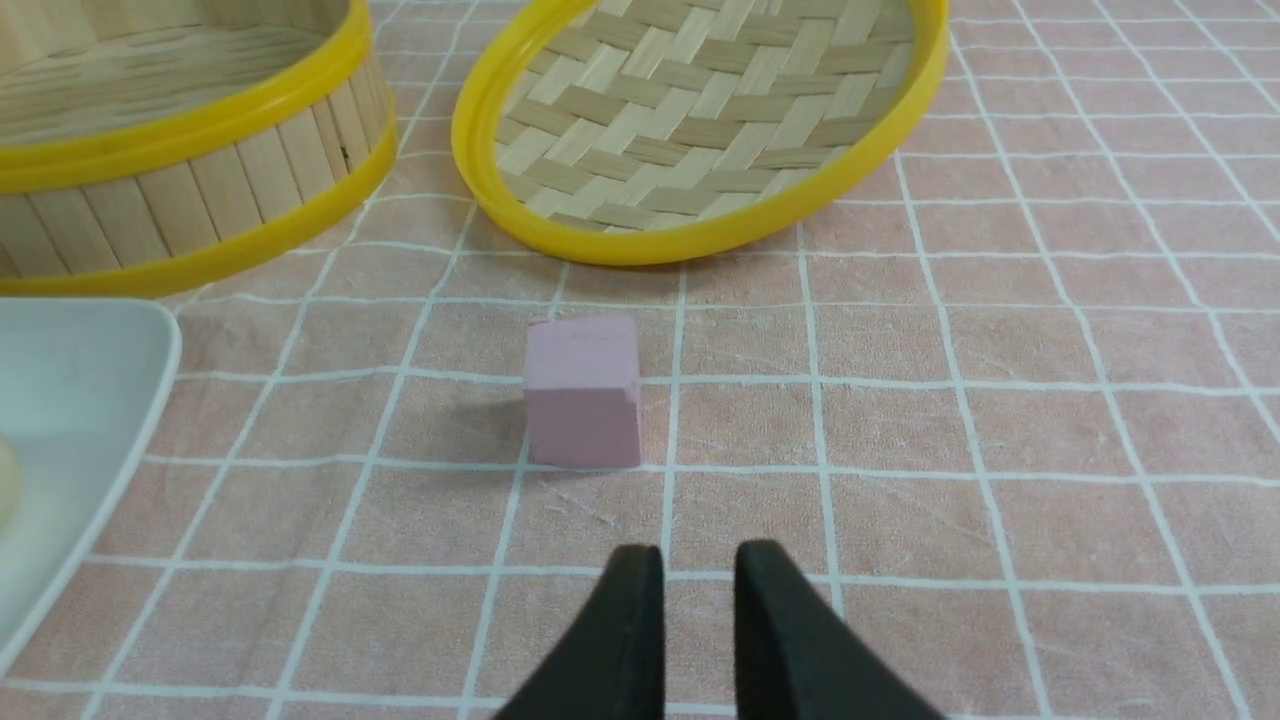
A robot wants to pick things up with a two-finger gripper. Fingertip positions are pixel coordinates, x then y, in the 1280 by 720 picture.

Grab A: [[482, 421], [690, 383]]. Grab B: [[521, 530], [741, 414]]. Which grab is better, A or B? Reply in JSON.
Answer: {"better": "A", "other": "slips"}

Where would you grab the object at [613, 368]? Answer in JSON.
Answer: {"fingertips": [[504, 417], [676, 410]]}

